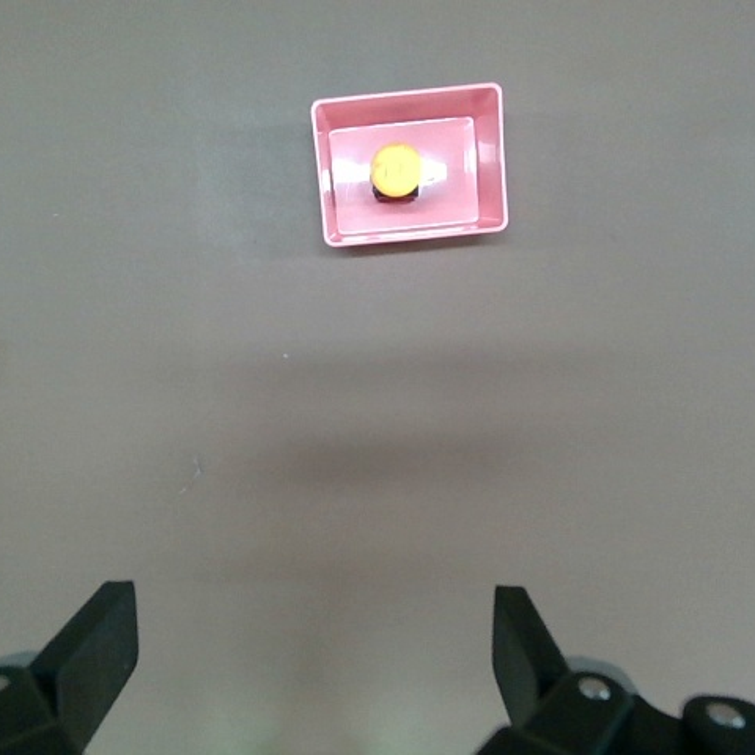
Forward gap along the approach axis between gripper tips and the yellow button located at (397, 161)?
0.317 meters along the approach axis.
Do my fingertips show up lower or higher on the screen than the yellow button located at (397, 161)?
In the image, the fingertips appear lower than the yellow button located at (397, 161).
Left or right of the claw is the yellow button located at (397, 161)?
Right.
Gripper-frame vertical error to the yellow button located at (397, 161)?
Go 0.189 meters up.
